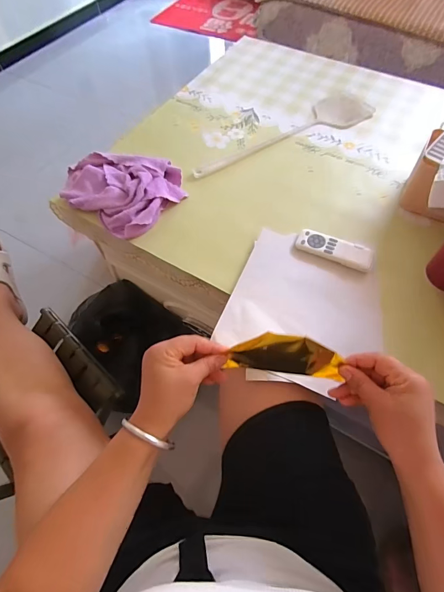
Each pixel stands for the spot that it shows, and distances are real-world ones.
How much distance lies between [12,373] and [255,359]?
451 millimetres

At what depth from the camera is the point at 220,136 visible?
76.4 centimetres

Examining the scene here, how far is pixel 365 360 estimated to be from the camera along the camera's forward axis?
38.2 cm

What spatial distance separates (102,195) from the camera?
628 mm

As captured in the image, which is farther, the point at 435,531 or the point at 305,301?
the point at 305,301

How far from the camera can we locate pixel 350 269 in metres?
0.569

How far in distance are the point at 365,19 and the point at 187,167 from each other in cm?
99.7

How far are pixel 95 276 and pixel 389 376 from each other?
3.295 feet

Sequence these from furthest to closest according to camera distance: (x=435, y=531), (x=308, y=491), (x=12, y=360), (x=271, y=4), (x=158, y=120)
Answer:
(x=271, y=4), (x=158, y=120), (x=12, y=360), (x=308, y=491), (x=435, y=531)

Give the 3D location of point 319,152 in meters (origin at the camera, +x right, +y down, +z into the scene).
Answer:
(0.205, -0.302, 0.731)

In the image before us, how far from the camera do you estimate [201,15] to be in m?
2.237

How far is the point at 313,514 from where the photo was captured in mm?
467

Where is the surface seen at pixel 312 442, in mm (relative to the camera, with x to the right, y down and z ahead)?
(131, 212, 504)

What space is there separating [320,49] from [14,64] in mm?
1840

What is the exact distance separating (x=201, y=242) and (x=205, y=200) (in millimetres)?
100

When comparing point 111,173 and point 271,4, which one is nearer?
point 111,173

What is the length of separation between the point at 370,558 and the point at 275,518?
0.123 meters

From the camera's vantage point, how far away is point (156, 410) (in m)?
0.373

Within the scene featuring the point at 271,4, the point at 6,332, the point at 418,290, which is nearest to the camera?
the point at 418,290

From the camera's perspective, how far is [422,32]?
43.74 inches

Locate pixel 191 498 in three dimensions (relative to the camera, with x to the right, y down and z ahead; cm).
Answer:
(-8.9, 59.0, 101.1)

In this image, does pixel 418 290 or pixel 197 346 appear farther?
pixel 418 290

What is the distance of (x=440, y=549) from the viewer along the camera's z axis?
323 mm
